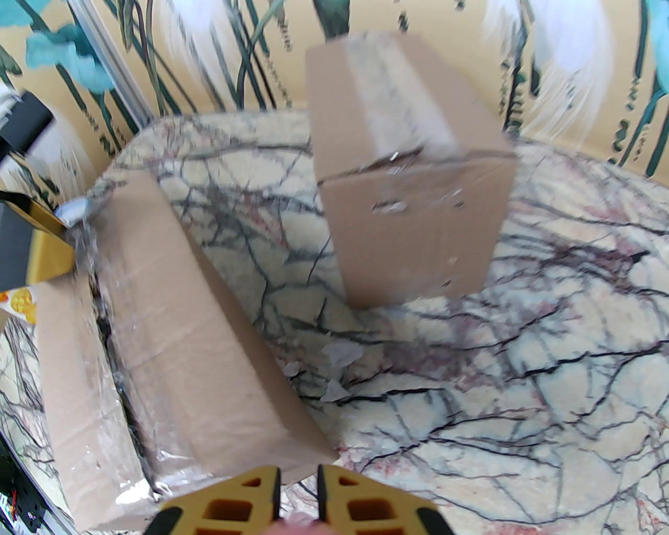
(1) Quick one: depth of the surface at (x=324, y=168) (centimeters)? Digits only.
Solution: 20.1
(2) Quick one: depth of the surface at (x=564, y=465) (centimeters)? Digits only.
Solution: 19.1
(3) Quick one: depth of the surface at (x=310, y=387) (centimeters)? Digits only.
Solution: 29.9
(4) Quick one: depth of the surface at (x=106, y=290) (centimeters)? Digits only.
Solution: 18.5
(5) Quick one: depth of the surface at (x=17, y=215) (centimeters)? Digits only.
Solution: 15.2
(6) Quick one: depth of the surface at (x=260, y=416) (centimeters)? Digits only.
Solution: 13.9
